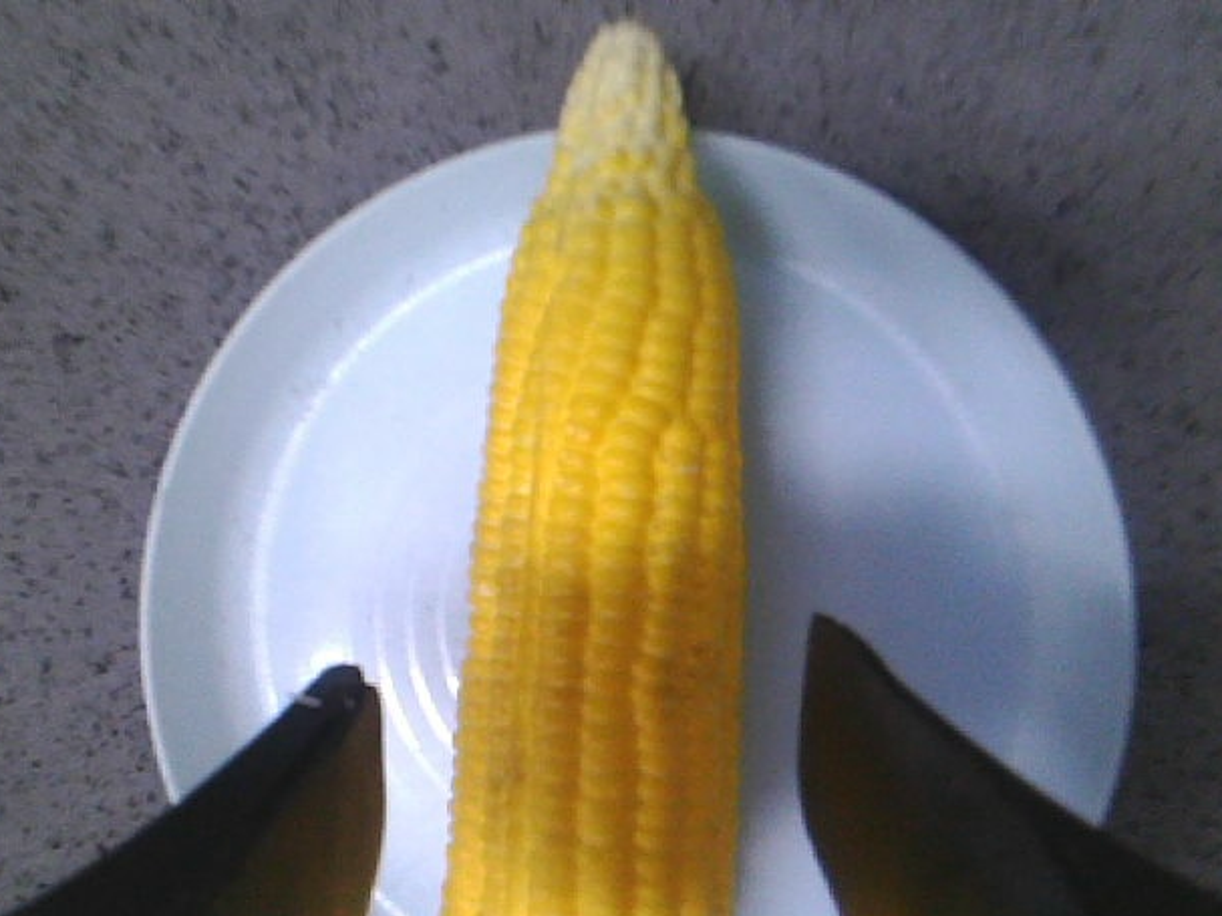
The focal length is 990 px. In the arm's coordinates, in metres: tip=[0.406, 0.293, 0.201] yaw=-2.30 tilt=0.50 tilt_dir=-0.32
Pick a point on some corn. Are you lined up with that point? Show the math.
Corn: at (598, 699)
Where the gripper would land: (649, 691)
Error right in the image ~ -0.007 m
Error up in the image ~ -0.001 m
Image right, in the arm's axes = (cos(yaw), sin(yaw)) = (cos(-2.30), sin(-2.30)) = (-0.666, -0.746)
Image up, in the arm's axes = (-sin(yaw), cos(yaw)) = (0.746, -0.666)
Move = error right * image right + error up * image up = -0.007 * (-0.666, -0.746) + (-0.001) * (0.746, -0.666) = (0.004, 0.006) m
Goal = tip + move = (0.406, 0.293) + (0.004, 0.006) = (0.410, 0.299) m
Length of the move = sqrt(0.004**2 + 0.006**2) = 0.007 m
Lined up (within 0.02 m)? 0.007 < 0.02, so yes
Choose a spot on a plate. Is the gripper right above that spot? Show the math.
Plate: at (931, 494)
Where the gripper would land: (649, 691)
Error right in the image ~ 0.046 m
Error up in the image ~ 0.031 m
Image right, in the arm's axes = (cos(yaw), sin(yaw)) = (cos(-2.30), sin(-2.30)) = (-0.666, -0.746)
Image up, in the arm's axes = (-sin(yaw), cos(yaw)) = (0.746, -0.666)
Move = error right * image right + error up * image up = 0.046 * (-0.666, -0.746) + 0.031 * (0.746, -0.666) = (-0.008, -0.055) m
Goal = tip + move = (0.406, 0.293) + (-0.008, -0.055) = (0.398, 0.238) m
Length of the move = sqrt((-0.008)**2 + (-0.055)**2) = 0.056 m
Lined up (within 0.02 m)? 0.056 >= 0.02, so no
